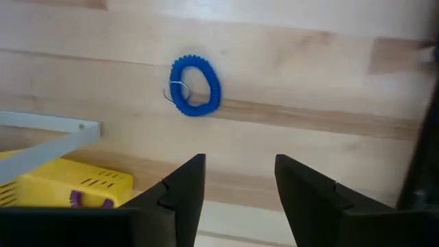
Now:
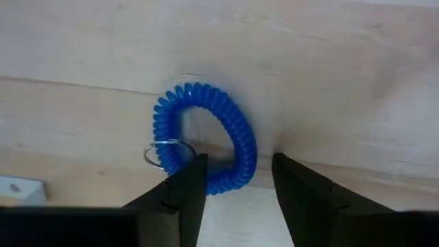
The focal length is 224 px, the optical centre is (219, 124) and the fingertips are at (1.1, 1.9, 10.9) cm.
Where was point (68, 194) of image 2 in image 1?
[114, 130]
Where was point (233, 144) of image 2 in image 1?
[210, 87]
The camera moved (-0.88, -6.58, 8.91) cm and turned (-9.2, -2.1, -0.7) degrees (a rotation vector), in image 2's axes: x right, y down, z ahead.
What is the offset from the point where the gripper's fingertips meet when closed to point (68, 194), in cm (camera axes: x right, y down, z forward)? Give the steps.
Match in image 1: (114, 130)
Lens distortion: small
Corrected for the turn = (114, 130) rotated by (9.2, 2.1, 0.7) degrees = (123, 93)
Disparity in y = 93 − 194 = -101 px
Pixels from centre = 93 − 124 = -31 px
Depth = (focal length × move down − pixels from centre × move ahead) / disparity = (224 × (-6.58) − (-31) × 8.91) / (-101) = (-1473.92 − (-276.21)) / (-101) = -1197.71 / (-101) = 11.9 cm
Right of the camera = (x − centre x) × depth / focal length = (68 − 219) × 11.9 / 224 = -8.0 cm
Down from the camera = (y − centre y) × depth / focal length = (194 − 124) × 11.9 / 224 = 3.7 cm
From the fingertips = (right, down, depth) − fingertips = (-8.0, 3.7, 11.9) − (1.1, 1.9, 10.9) = (-9.1, 1.8, 1.0) cm
Is that point where the fingertips would close? no
